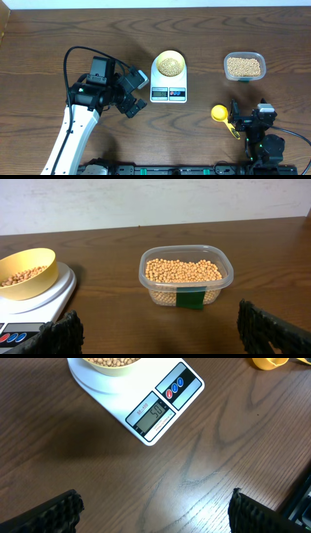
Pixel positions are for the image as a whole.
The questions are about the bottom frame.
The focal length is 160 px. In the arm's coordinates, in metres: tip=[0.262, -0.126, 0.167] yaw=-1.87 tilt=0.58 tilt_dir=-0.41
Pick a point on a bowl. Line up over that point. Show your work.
Bowl: at (109, 369)
Going straight down, the gripper lands at: (148, 477)
Offset right in the picture ≈ -0.055 m
Offset up in the picture ≈ 0.142 m
Picture right, in the arm's axes = (cos(yaw), sin(yaw)) = (cos(-1.87), sin(-1.87)) = (-0.295, -0.956)
Picture up, in the arm's axes = (-sin(yaw), cos(yaw)) = (0.956, -0.295)
Move = offset right × picture right + offset up × picture up = -0.055 × (-0.295, -0.956) + 0.142 × (0.956, -0.295) = (0.152, 0.011) m
New position = tip + move = (0.262, -0.126) + (0.152, 0.011) = (0.414, -0.115) m
Distance to move = √(0.152² + 0.011²) = 0.152 m
Lined up before the move (within 0.02 m)? 0.152 ≥ 0.02, so no
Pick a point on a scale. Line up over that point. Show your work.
Scale: at (160, 411)
Going straight down, the gripper lands at: (148, 477)
Offset right in the picture ≈ 0.017 m
Offset up in the picture ≈ 0.110 m
Picture right, in the arm's axes = (cos(yaw), sin(yaw)) = (cos(-1.87), sin(-1.87)) = (-0.295, -0.956)
Picture up, in the arm's axes = (-sin(yaw), cos(yaw)) = (0.956, -0.295)
Move = offset right × picture right + offset up × picture up = 0.017 × (-0.295, -0.956) + 0.110 × (0.956, -0.295) = (0.100, -0.049) m
New position = tip + move = (0.262, -0.126) + (0.100, -0.049) = (0.362, -0.175) m
Distance to move = √(0.100² + (-0.049)²) = 0.111 m
Lined up before the move (within 0.02 m)? 0.111 ≥ 0.02, so no
